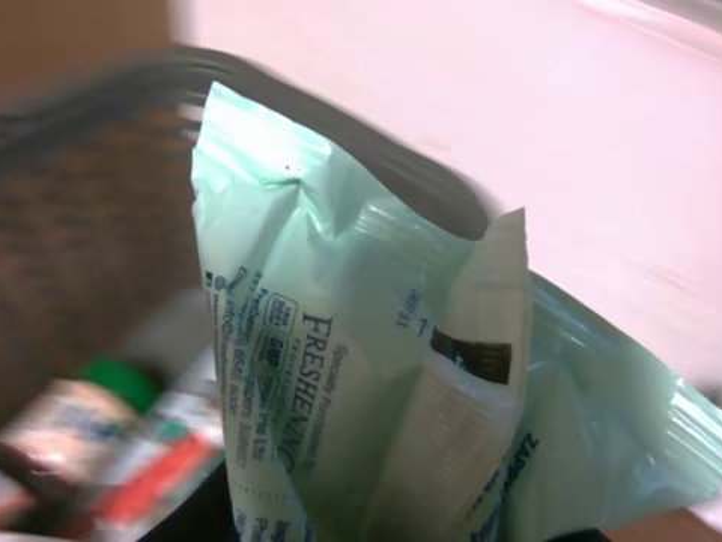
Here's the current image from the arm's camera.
The camera sees the spot at <448, 98> at a depth of 502 millimeters.
From the camera, the spot at <658, 65> is more distant than the spot at <409, 181> by 56 millimeters.
The segment joining the spot at <205, 404> and the spot at <62, 476> has a length of 117 millimeters.
